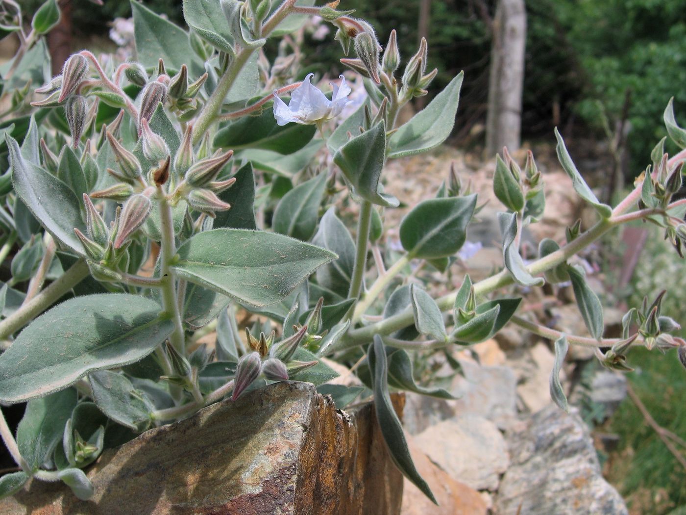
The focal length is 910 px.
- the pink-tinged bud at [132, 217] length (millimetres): 18
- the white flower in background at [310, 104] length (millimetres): 28
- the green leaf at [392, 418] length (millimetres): 68
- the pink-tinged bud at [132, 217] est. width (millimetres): 7
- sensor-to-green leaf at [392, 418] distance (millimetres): 345
